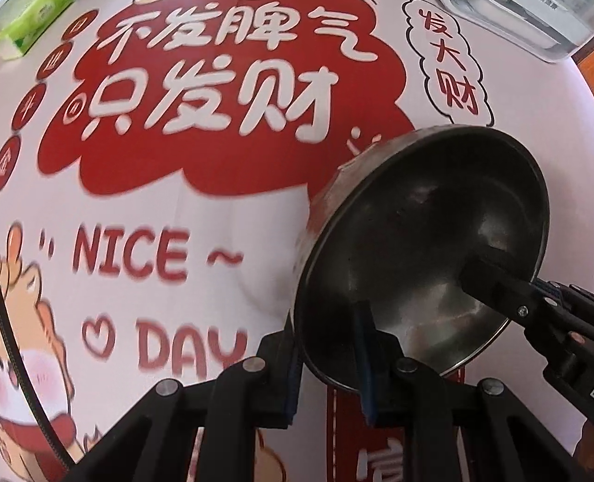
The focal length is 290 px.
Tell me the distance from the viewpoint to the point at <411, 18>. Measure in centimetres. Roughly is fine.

23 cm

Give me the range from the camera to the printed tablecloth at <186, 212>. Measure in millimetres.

168 mm

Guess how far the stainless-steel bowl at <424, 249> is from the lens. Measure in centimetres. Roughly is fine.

12 cm

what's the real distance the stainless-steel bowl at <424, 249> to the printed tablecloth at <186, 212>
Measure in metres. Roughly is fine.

0.14 m

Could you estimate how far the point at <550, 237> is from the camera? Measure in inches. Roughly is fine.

7 in

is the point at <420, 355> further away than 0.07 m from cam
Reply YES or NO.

YES

